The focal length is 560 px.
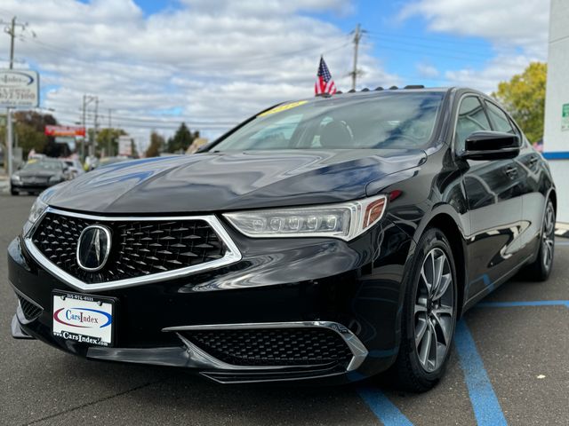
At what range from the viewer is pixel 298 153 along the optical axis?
2.97 m

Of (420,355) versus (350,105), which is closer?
(420,355)

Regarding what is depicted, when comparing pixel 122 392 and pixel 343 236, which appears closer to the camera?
pixel 343 236

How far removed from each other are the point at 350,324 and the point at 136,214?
3.05 ft

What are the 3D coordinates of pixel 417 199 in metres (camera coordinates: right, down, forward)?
(0.57, -0.06, 2.42)

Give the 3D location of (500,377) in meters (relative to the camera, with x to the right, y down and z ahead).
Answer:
(1.07, 0.82, 2.79)

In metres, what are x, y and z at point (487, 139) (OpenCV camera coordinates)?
(1.07, -0.39, 2.97)

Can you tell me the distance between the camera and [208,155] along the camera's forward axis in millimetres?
3193

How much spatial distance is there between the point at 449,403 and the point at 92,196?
1811mm

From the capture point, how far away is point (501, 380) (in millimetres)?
2760

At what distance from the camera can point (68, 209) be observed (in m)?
2.41

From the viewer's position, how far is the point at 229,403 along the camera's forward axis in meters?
2.47

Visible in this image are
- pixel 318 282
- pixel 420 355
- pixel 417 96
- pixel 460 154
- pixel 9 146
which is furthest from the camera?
pixel 9 146

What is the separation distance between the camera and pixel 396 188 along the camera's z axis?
2.33 metres

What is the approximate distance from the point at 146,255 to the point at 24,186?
18.8m

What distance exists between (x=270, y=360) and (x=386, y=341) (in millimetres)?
457

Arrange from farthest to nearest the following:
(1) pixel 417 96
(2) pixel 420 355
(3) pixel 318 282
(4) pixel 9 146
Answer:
(4) pixel 9 146 > (1) pixel 417 96 > (2) pixel 420 355 > (3) pixel 318 282

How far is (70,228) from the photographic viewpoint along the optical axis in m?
2.37

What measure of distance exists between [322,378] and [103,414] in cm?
96

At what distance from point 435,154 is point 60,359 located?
7.37 feet

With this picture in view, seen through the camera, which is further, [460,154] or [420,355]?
[460,154]

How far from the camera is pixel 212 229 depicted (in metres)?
2.12

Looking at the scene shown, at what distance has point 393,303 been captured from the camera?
220 cm
